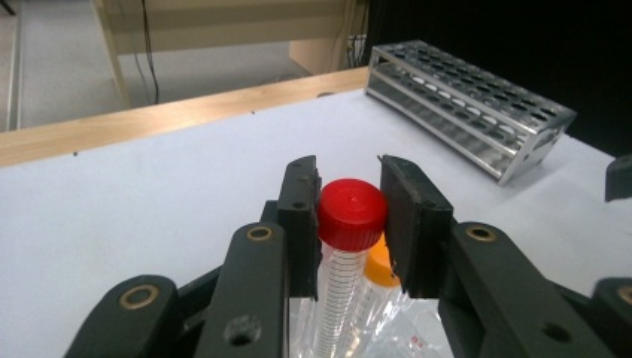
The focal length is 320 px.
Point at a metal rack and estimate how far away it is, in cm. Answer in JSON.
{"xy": [498, 123], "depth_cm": 35.4}
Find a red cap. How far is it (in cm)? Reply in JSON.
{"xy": [352, 205], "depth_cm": 10.0}
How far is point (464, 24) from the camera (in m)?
1.171
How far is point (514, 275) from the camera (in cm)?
6.0
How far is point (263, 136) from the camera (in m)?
0.388
